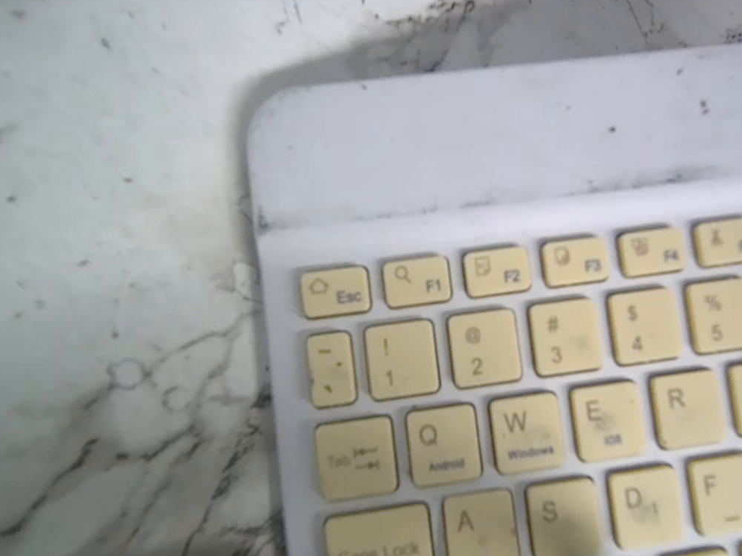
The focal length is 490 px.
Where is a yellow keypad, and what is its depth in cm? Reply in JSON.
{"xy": [572, 258], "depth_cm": 9.6}
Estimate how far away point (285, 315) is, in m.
0.086
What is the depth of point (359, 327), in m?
0.088
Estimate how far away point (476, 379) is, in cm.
8.9
